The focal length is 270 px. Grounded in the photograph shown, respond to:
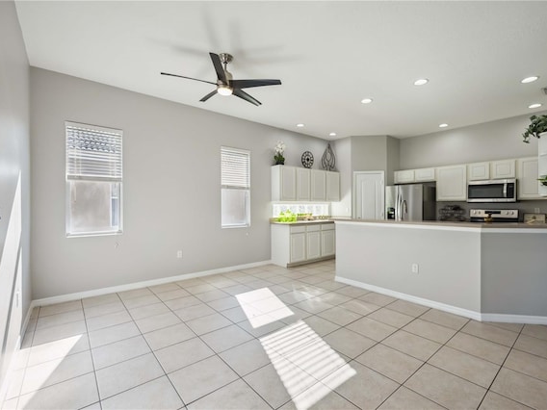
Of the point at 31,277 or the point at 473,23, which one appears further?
the point at 31,277

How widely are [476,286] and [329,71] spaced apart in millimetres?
3177

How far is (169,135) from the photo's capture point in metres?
4.64

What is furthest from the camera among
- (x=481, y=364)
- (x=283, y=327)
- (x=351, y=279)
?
(x=351, y=279)

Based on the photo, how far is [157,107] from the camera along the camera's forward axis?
14.8 ft

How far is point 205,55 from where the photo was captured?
319 cm

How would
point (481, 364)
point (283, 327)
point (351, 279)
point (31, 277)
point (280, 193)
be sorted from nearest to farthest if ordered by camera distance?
1. point (481, 364)
2. point (283, 327)
3. point (31, 277)
4. point (351, 279)
5. point (280, 193)

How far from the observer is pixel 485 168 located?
5.23 meters

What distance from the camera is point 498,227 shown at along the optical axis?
2.97m

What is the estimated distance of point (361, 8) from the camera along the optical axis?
239cm

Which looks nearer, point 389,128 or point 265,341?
point 265,341

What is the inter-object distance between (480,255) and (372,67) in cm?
262

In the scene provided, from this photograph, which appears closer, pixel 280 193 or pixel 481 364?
pixel 481 364

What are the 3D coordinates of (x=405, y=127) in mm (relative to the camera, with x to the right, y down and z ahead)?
(2959, -1727, 5948)

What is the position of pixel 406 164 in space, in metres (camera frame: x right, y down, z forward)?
(3.41, -1.04, 6.81)

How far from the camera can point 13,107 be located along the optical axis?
250cm

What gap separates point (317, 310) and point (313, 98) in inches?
127

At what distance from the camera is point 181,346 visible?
2562mm

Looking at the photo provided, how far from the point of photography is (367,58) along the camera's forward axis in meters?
3.19

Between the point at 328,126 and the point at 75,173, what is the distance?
469 centimetres

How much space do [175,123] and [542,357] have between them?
17.7 feet

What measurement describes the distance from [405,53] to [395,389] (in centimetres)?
333

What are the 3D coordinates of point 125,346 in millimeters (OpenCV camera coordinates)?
(-1369, 1321, 2587)
